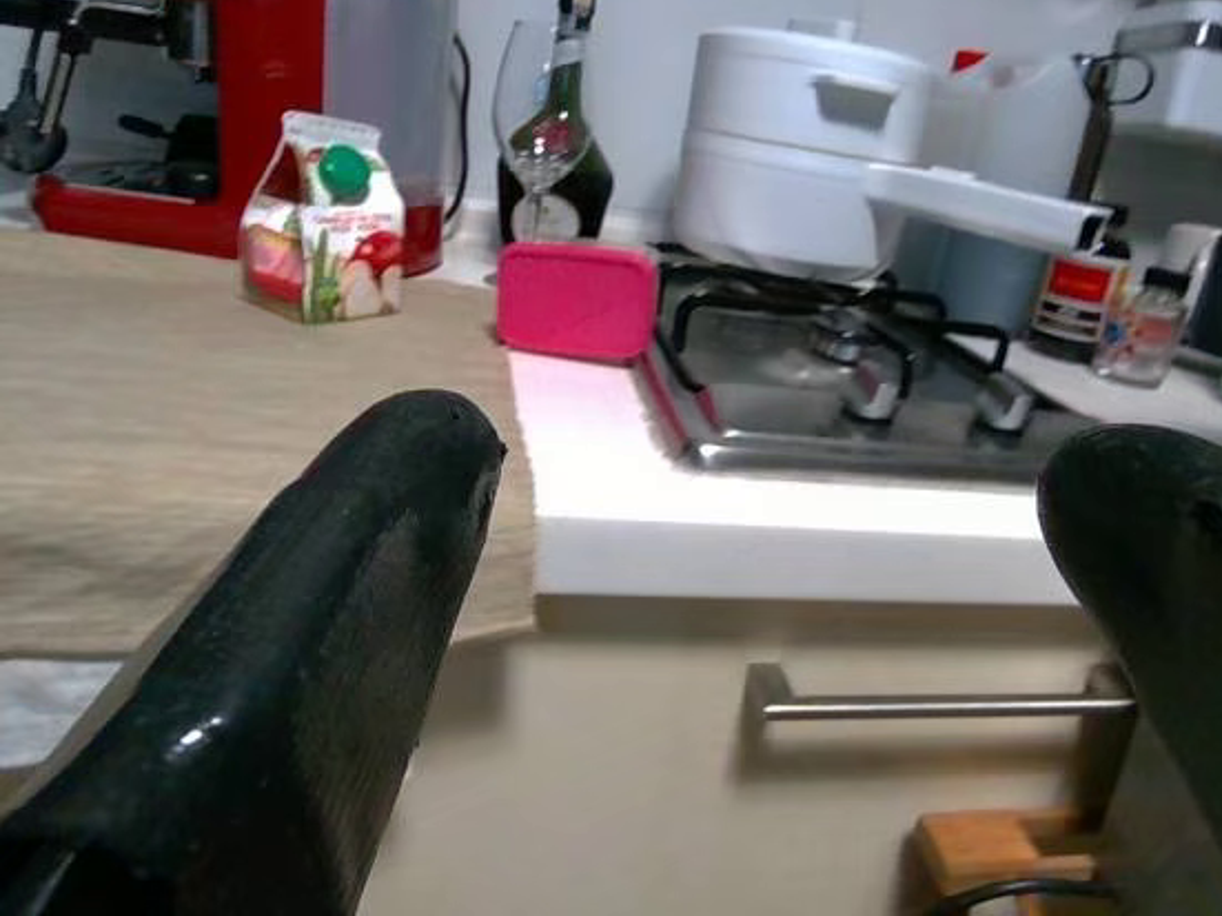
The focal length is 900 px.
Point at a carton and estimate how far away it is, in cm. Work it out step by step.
Position in the image: (324, 222)
Opposite edges: (317, 323), (327, 117)
Size in the image = sqrt((327 - 317)^2 + (323 - 117)^2) = 206 px
Actual size ≈ 12.3 cm
Distance = focal length * actual size / size in the image = 900 * 12.3 / 206 = 53.7 cm
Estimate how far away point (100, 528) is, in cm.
30.0
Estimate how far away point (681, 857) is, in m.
0.438
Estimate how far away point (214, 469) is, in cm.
32.7
